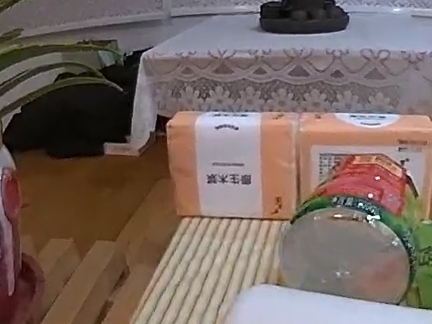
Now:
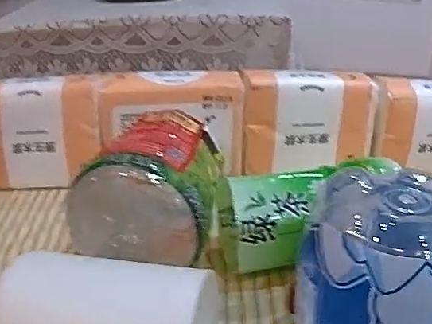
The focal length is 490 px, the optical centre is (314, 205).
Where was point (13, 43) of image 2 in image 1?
[174, 69]
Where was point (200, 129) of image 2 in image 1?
[404, 173]
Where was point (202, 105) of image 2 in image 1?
[398, 148]
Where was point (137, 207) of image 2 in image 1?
[353, 247]
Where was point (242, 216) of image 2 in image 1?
out of view
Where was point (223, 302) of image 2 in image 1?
out of view
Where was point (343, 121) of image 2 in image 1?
out of view
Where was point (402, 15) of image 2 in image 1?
out of view
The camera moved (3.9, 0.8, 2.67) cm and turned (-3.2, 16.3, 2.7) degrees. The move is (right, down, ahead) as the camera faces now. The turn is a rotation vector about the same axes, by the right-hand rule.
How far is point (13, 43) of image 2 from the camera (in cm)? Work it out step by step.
Match in image 1: (174, 69)
Lens distortion: too large to triangulate
Depth ≈ 87.3 cm
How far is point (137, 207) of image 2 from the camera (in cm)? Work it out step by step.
Match in image 1: (353, 247)
Lens distortion: too large to triangulate
Depth ≈ 25.2 cm
